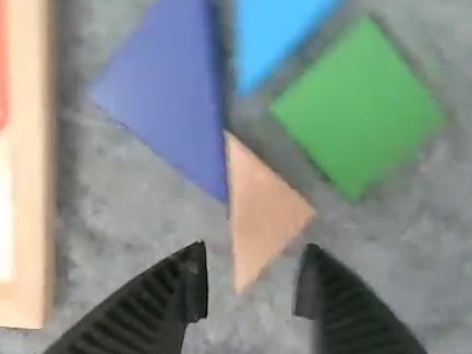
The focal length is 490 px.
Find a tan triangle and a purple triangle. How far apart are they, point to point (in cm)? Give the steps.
Tan triangle: pixel (261, 211), depth ≈ 14.0 cm
Purple triangle: pixel (173, 95), depth ≈ 13.1 cm
Difference across the image ≈ 3.9 cm
Depth difference = 14.0 - 13.1 = 0.9 cm
Total distance = sqrt(difference across the image^2 + depth difference^2) = sqrt(3.9^2 + 0.9^2) = 4.0 cm
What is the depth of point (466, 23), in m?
0.136
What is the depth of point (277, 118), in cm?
13.5
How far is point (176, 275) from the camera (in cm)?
11.5
